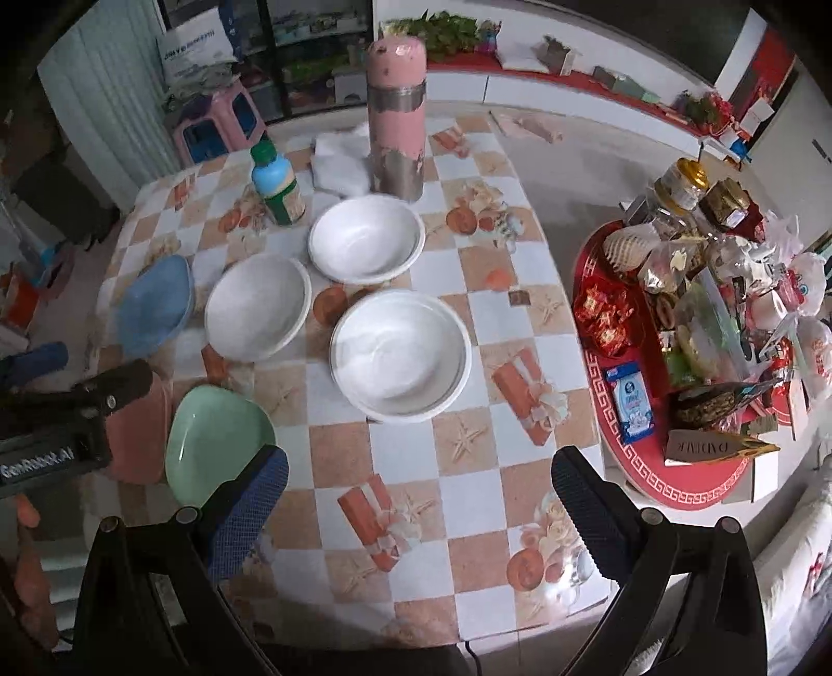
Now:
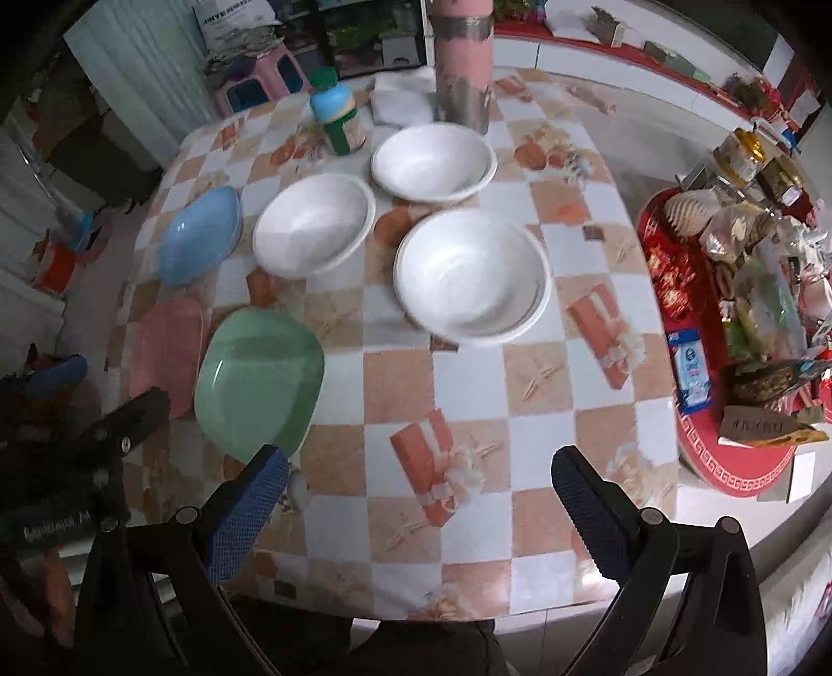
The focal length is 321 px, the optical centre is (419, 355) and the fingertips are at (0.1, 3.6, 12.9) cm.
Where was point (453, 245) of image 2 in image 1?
[383, 325]
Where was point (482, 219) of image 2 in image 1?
[408, 298]
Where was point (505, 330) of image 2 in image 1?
[431, 404]
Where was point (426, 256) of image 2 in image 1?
[358, 336]
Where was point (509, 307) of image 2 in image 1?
[434, 381]
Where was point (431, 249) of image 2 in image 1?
[362, 330]
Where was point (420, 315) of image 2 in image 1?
[356, 392]
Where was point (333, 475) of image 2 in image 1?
[292, 532]
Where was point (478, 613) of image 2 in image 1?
[431, 641]
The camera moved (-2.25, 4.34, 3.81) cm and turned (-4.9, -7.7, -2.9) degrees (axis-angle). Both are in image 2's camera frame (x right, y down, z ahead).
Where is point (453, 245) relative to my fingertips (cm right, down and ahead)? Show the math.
In image 1: (383, 325)
Lens distortion: too large to triangulate
Depth ≈ 29.2 cm
Right of the camera ≈ 3.3 cm
Down from the camera ≈ -10.5 cm
From the fingertips = (right, down, depth) - fingertips = (3.3, -10.5, 29.2) - (0.1, 3.6, 12.9) = (3.2, -14.1, 16.3) cm
Between the fingers? no
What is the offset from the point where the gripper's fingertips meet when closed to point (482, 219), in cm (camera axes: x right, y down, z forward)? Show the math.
In image 1: (408, 298)
Lens distortion: too large to triangulate
Depth ≈ 27.1 cm
Right of the camera ≈ 5.8 cm
Down from the camera ≈ -12.5 cm
From the fingertips = (right, down, depth) - fingertips = (5.8, -12.5, 27.1) - (0.1, 3.6, 12.9) = (5.7, -16.1, 14.2) cm
Between the fingers? no
